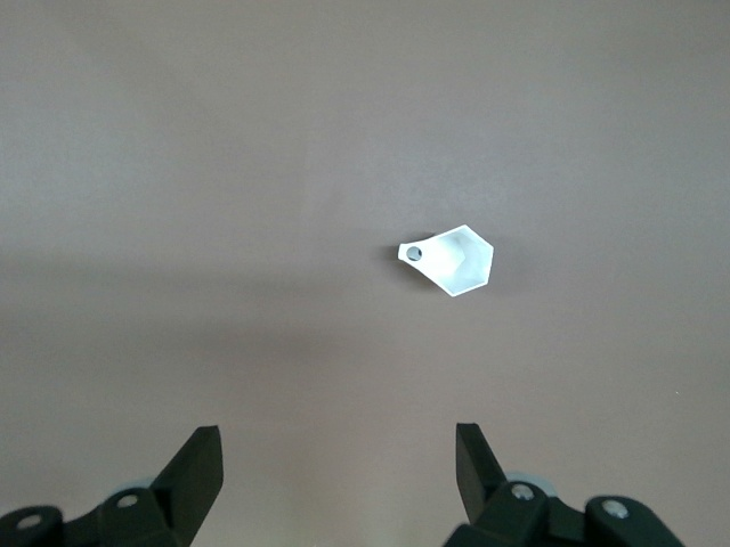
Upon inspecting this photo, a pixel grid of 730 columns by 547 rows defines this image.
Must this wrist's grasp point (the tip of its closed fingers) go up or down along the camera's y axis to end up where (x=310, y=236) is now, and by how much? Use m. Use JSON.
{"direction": "up", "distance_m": 0.115}

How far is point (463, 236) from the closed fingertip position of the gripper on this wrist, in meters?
0.44

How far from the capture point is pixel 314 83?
23.67 inches

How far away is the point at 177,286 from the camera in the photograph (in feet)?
2.09

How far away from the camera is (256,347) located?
2.123 feet

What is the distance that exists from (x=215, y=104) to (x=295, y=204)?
17.6 cm

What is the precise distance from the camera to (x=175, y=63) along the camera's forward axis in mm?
599

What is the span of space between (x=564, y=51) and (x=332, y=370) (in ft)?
1.80

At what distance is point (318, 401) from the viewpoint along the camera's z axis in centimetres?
65.7

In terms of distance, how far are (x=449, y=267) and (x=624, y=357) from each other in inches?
12.15

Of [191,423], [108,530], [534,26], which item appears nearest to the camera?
[108,530]

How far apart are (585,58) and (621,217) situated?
8.76 inches

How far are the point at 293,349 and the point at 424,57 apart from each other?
44.8cm

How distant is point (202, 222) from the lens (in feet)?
2.05

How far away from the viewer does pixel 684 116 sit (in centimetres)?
60.1

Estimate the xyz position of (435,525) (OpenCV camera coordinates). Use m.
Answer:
(0.104, 0.390, 0.681)

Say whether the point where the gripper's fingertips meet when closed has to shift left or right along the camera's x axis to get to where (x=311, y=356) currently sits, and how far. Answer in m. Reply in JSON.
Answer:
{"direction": "left", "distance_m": 0.071}

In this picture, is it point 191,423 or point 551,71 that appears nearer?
point 551,71

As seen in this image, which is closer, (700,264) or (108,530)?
(108,530)

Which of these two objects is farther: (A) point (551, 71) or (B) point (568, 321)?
(B) point (568, 321)

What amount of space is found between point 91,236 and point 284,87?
0.35m

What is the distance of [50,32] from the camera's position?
1.953ft

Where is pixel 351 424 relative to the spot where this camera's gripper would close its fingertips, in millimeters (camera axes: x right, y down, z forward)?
(-13, 164, 497)

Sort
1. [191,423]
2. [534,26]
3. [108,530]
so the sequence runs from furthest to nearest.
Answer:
[191,423] > [534,26] > [108,530]

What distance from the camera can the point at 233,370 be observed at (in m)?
0.65

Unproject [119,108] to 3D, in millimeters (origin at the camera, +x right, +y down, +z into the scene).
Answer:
(-345, -231, 607)

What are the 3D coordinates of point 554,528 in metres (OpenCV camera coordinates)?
(0.044, 0.059, 0.102)
